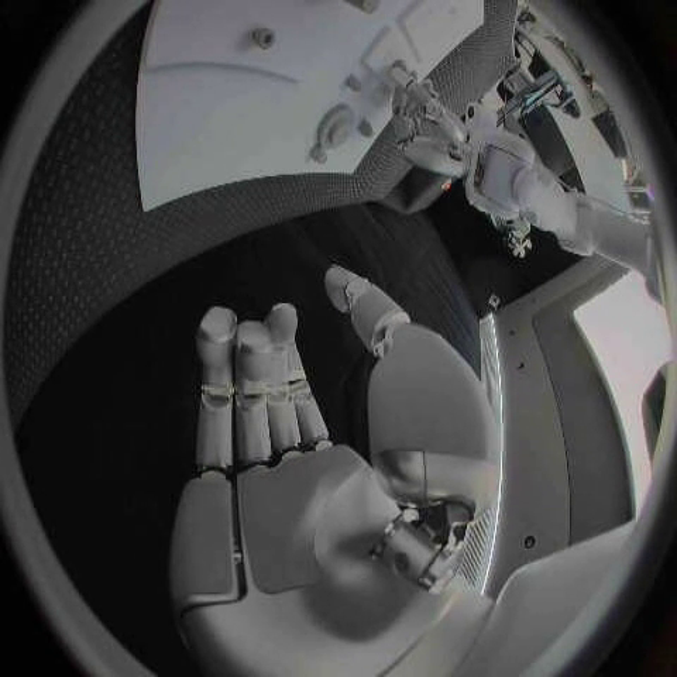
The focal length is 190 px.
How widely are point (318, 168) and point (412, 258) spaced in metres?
1.499

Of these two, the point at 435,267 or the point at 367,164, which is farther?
the point at 435,267

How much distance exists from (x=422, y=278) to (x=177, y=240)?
175.7cm

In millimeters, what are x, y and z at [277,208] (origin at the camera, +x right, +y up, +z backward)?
(-97, 183, -295)

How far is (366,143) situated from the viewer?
29.5cm

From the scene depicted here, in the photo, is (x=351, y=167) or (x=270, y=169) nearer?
(x=270, y=169)

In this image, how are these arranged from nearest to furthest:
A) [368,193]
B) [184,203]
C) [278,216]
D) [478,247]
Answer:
1. [184,203]
2. [278,216]
3. [368,193]
4. [478,247]

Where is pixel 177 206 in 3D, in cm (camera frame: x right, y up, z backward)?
(-16.3, 11.1, -14.1)

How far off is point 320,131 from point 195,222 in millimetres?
187

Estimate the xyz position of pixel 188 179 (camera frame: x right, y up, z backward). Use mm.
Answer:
(-141, 125, -129)

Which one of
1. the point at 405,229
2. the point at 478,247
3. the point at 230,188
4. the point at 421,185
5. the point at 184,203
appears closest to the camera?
the point at 184,203

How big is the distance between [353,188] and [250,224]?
30.5cm

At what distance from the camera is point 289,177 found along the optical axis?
248 millimetres

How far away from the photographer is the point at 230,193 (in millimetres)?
191

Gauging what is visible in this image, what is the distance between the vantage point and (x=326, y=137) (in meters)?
0.206

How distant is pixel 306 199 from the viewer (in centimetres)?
34.3

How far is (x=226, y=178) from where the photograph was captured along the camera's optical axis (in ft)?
0.546

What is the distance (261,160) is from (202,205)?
0.083 meters

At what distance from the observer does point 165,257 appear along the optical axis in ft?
0.578

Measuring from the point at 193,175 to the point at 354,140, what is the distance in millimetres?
270

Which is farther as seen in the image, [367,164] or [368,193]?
[368,193]

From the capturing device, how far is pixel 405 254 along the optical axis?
4.845 ft

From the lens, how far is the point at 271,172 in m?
0.213
